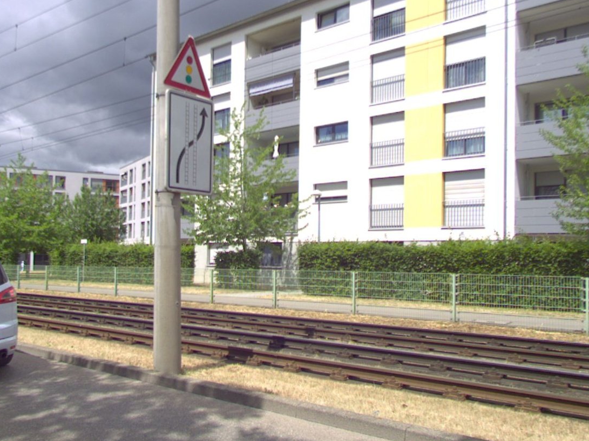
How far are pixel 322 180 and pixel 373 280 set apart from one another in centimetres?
787

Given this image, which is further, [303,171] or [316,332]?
[303,171]

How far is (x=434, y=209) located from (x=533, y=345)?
13.0 metres

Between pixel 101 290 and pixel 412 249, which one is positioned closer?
pixel 412 249

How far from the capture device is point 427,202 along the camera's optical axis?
23.0 meters

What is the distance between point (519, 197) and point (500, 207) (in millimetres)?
850

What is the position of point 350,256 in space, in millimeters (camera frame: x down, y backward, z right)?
(1264, -19787, 1990)

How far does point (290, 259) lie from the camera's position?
26807mm

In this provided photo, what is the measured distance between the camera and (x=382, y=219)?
24.3 metres

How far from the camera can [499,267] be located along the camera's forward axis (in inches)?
671

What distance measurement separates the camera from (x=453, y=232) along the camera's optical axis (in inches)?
879

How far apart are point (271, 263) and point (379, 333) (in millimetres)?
16221

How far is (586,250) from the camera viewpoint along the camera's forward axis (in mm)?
15836

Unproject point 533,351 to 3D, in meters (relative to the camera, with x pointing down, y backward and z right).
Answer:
(2.28, -10.09, 4.21)

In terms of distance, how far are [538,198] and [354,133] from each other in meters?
7.93

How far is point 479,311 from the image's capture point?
49.3ft

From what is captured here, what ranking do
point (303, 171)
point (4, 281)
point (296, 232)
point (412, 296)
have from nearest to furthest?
point (4, 281)
point (412, 296)
point (296, 232)
point (303, 171)

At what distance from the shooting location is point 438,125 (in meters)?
23.0

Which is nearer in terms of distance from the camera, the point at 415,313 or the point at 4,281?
the point at 4,281

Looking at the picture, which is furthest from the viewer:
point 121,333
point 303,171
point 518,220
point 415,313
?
point 303,171

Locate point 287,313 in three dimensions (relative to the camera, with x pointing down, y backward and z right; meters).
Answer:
(2.48, -14.75, -0.21)

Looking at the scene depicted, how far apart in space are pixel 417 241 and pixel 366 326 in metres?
11.7

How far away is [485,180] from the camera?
21968 millimetres
